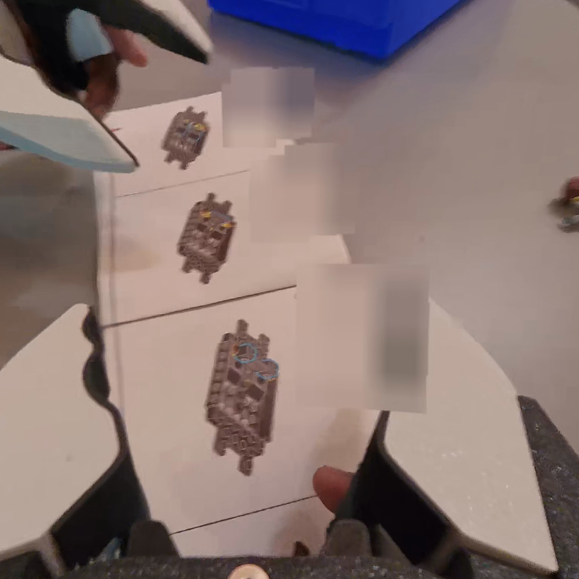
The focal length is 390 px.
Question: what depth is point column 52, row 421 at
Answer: 72 mm

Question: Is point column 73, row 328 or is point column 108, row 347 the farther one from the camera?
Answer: point column 108, row 347

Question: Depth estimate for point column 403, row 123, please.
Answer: 281 mm

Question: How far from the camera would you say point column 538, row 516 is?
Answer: 62 mm

